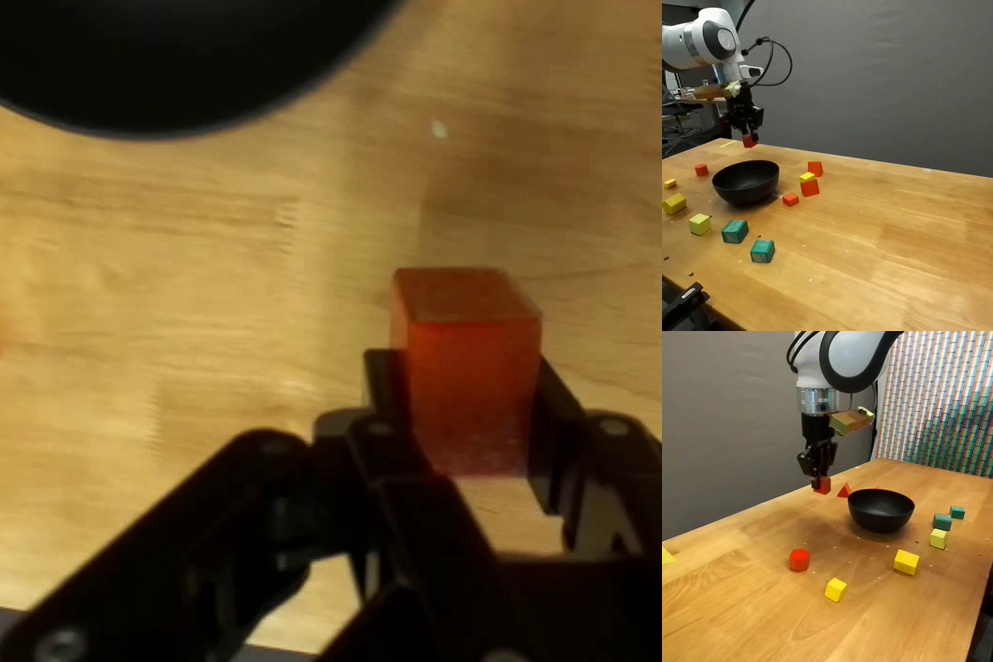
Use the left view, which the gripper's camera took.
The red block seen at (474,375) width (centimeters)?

2.8 cm

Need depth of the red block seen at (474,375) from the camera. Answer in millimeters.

146 mm

